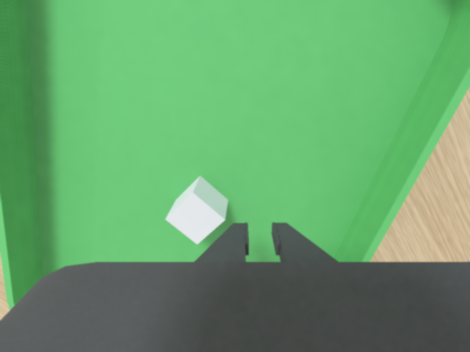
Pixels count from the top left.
The up/down move of the end effector in its own frame that lines it up with the tray at <219, 113> is 50 mm up.
Relative to my fingers, the cube at <198, 210> is on my left.
The lateral correction needed for point <123, 104> is to the left.
From the lens, the tray at <219, 113> is about 153 mm away.
Centering the claw on point <349, 152> means moving it 57 mm right and 27 mm up.
Moving straight along its axis, the tool tip reaches the level of the cube at <198, 210> after 20 mm.
